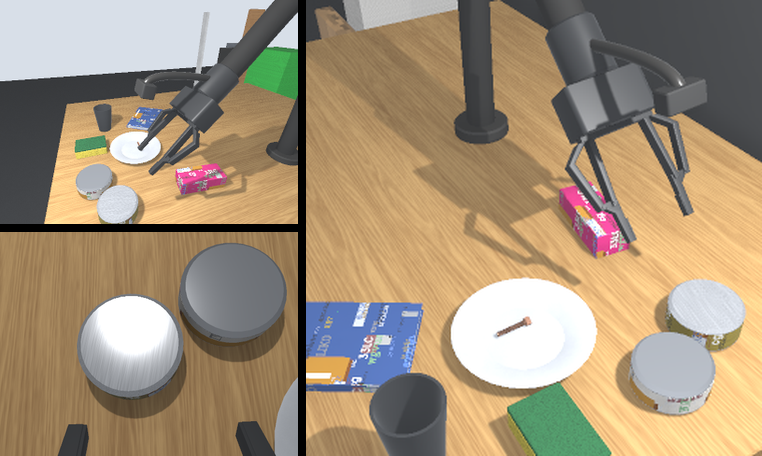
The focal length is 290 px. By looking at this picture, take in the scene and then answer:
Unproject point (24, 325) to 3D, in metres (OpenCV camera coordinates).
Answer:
(-0.118, -0.017, 0.270)

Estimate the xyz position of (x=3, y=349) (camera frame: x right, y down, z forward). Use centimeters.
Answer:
(-13.5, 0.5, 26.5)

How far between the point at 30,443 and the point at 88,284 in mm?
152

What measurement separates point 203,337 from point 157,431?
0.287 feet

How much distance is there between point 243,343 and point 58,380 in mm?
164

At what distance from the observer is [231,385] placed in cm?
24.9

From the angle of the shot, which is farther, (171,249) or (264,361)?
(171,249)

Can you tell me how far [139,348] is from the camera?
225 mm

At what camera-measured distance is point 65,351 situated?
26.2 centimetres

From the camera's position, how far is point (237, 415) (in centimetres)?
24.3

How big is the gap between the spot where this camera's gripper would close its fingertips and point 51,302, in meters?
0.188

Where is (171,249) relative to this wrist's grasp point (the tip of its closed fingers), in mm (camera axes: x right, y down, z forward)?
(16, -133, 148)

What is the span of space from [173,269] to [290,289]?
4.28 inches

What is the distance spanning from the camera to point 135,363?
0.221m

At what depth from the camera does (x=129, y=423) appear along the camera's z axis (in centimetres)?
24.3

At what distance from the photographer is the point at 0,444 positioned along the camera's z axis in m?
0.242

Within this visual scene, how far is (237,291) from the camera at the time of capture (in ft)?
0.769

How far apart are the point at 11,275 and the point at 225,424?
24.5 centimetres

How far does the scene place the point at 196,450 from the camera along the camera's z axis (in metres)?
0.237

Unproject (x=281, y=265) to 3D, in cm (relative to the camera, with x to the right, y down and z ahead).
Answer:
(12.4, -7.4, 27.8)

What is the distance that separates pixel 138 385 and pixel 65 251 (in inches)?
6.43

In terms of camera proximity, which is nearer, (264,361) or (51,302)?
(264,361)

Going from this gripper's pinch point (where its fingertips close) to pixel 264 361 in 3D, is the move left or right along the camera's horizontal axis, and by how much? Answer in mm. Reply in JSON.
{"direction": "right", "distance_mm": 93}
